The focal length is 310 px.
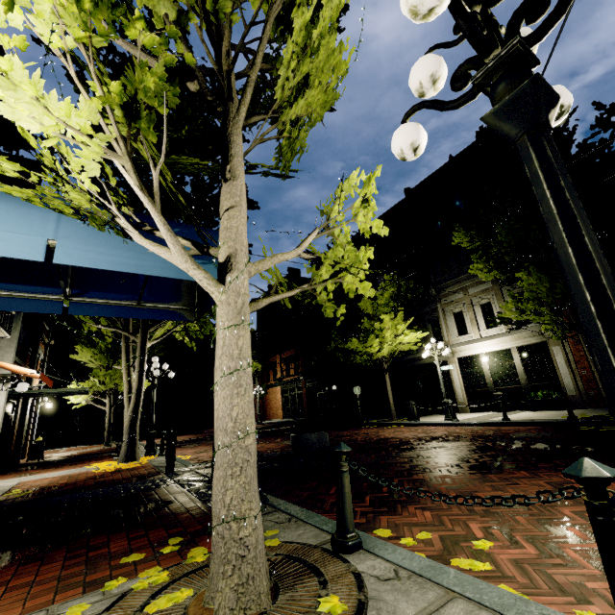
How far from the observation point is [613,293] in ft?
3.94

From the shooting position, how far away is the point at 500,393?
1481cm

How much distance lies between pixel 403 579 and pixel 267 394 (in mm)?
35612

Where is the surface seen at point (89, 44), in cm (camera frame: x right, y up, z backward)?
(-131, 159, -186)

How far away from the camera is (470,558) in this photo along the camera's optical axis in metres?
2.65

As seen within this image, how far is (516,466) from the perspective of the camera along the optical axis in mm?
5500

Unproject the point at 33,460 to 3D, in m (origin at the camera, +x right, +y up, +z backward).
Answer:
(-13.07, -7.30, -14.65)

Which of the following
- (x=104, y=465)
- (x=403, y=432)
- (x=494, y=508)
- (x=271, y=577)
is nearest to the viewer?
(x=271, y=577)

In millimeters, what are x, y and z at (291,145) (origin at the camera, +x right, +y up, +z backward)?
(-237, 2423, -4602)

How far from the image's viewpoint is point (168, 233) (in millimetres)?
2447

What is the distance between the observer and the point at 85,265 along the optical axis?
344 cm

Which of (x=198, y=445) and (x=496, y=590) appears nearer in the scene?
(x=496, y=590)

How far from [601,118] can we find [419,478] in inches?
484

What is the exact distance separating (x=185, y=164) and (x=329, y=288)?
10.2 feet

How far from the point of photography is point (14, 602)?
2.51m

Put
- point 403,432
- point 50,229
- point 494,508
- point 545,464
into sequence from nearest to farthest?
point 50,229 < point 494,508 < point 545,464 < point 403,432

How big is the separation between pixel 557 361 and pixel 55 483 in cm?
1838

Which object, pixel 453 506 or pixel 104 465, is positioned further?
pixel 104 465

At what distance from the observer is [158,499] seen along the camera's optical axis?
17.2ft

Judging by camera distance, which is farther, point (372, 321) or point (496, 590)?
point (372, 321)

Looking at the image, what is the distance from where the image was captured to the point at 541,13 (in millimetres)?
1527

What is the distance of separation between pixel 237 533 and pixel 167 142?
17.4ft

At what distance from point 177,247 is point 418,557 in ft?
10.4
